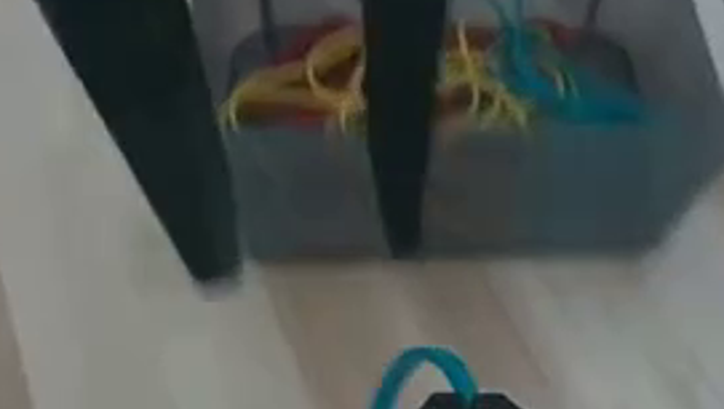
farthest of the spot at pixel (581, 134) and the spot at pixel (191, 330) = the spot at pixel (191, 330)
the spot at pixel (706, 354) distance from lens = 305mm
distance camera to the spot at pixel (273, 172) = 275mm
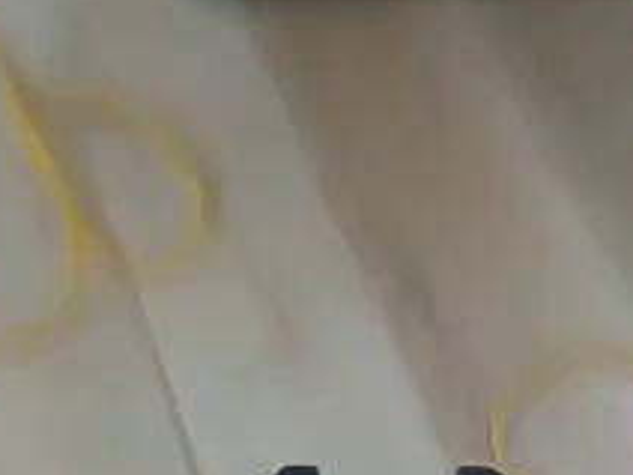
farthest of the spot at pixel (31, 449) and the spot at pixel (631, 16) = the spot at pixel (631, 16)
the spot at pixel (455, 336) distance from lens = 191mm
distance camera to the spot at pixel (541, 351) = 188mm
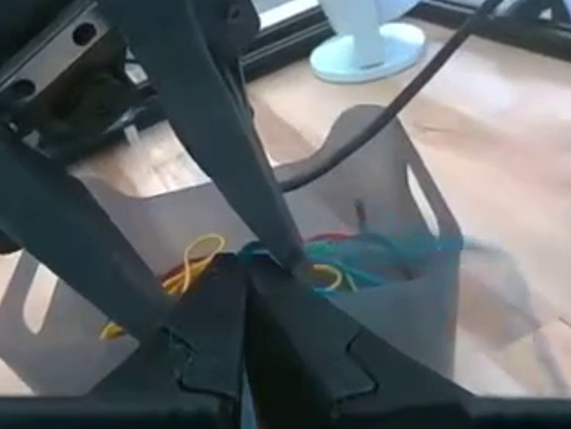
farthest of the spot at pixel (429, 342) and the spot at pixel (238, 42) = the spot at pixel (429, 342)
the spot at pixel (550, 22) distance from lens = 502mm
distance camera to the spot at pixel (95, 30) = 135mm
